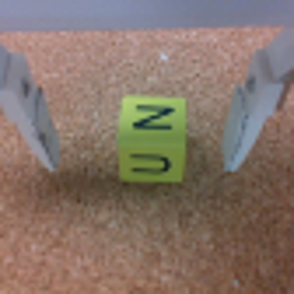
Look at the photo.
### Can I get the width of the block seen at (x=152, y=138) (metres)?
~0.033 m

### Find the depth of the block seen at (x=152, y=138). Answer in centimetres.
~18.1 cm

